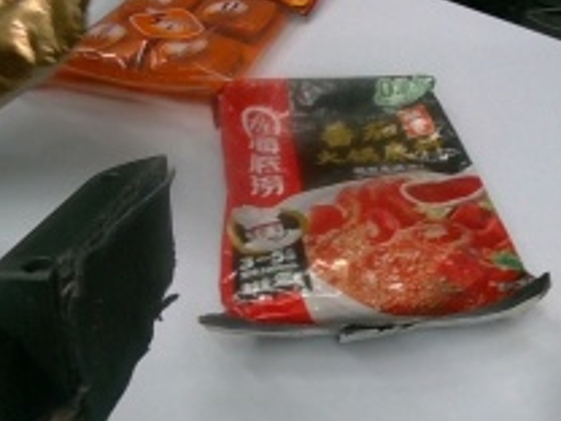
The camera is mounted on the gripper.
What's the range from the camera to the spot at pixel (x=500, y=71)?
approx. 447 mm
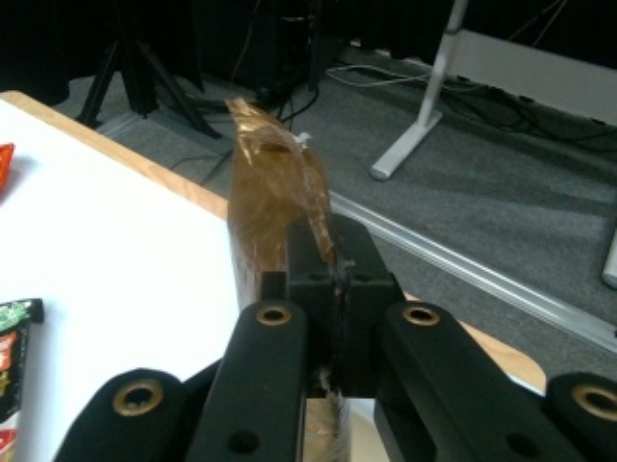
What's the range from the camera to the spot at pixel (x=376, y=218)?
approx. 1366 mm
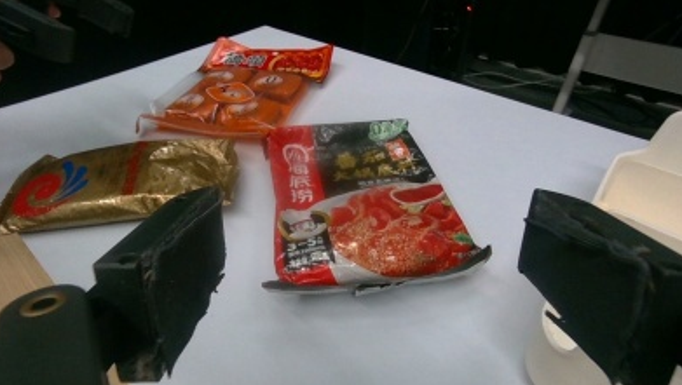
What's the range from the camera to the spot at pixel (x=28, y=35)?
approx. 227 mm
